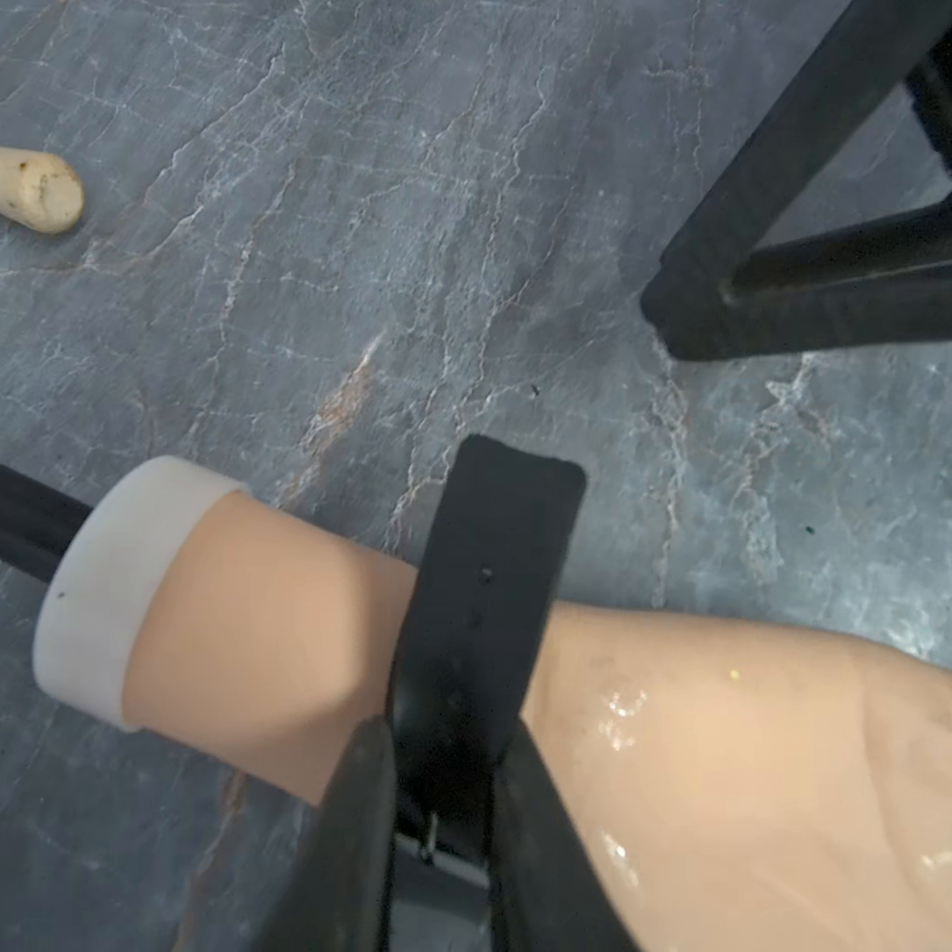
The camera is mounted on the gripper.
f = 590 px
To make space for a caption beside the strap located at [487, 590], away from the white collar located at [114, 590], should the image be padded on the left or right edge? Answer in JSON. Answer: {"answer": "right"}
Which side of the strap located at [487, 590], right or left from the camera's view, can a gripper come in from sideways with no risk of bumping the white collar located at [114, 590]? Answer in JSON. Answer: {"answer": "right"}
